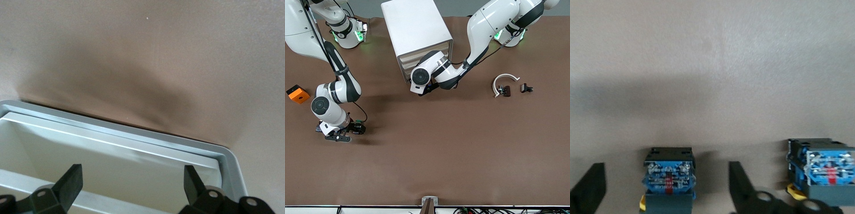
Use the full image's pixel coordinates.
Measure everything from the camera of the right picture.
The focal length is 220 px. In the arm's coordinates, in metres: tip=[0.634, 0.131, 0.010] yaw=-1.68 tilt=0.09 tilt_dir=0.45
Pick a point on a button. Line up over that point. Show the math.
Button: at (669, 180)
Spot straight below the gripper: (667, 167)
Offset right in the picture ≈ 0.003 m
Offset up in the picture ≈ -0.004 m
Picture right, in the arm's axes = (cos(yaw), sin(yaw)) = (cos(-1.68), sin(-1.68)) = (-0.109, -0.994)
Picture up, in the arm's axes = (-sin(yaw), cos(yaw)) = (0.994, -0.109)
Move = offset right × picture right + offset up × picture up = 0.003 × (-0.109, -0.994) + (-0.004) × (0.994, -0.109) = (-0.004, -0.003) m
New position = tip + move = (0.634, 0.131) + (-0.004, -0.003) = (0.630, 0.128) m
Distance to move = √((-0.004)² + (-0.003)²) = 0.005 m
Already lined up (within 0.02 m)? 0.005 < 0.02, so yes
